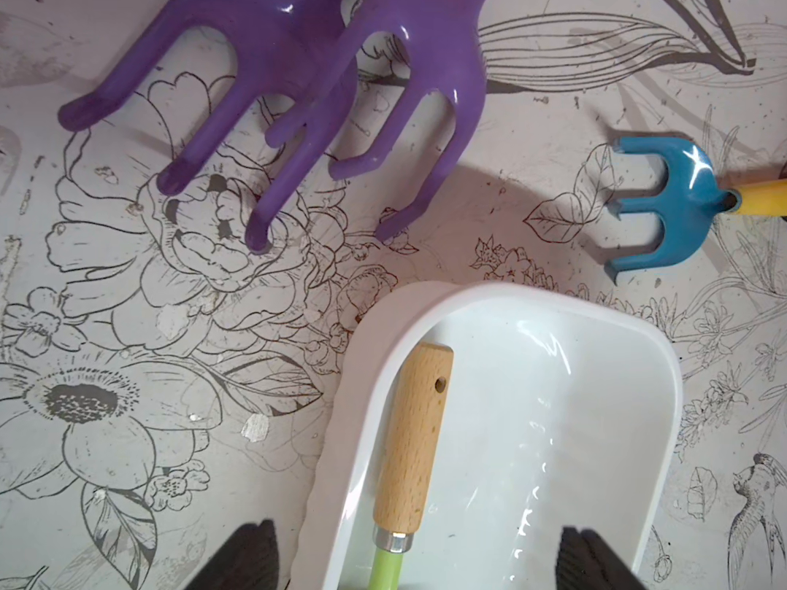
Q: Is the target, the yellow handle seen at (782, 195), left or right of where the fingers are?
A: right
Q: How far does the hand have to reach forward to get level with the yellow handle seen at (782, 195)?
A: around 9 inches
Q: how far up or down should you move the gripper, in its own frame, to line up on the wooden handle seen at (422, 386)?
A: down by 2 inches
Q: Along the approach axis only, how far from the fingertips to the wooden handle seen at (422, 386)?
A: around 4 inches
